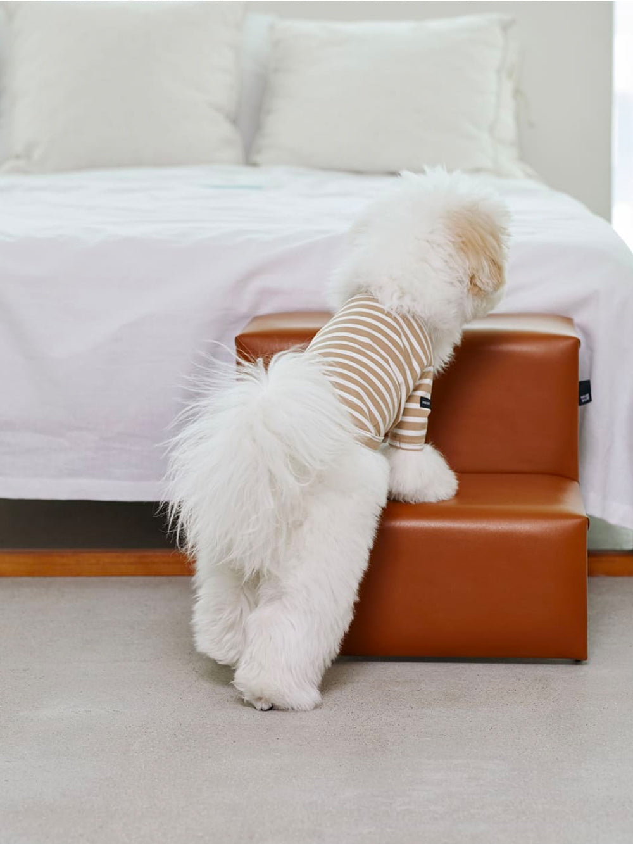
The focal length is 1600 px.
Give the true size of the white fluffy dog along its longest axis. The true length of the white fluffy dog, not its pixel size, is 0.63 m.
How long is the white pillow at column 392, row 95 in actual size? A ruler laid along the white pillow at column 392, row 95 would read about 0.51 m.
What is the distance between the camera and the white pillow at column 392, row 95? The range from the camera to the white pillow at column 392, row 95 is 3.32 m.
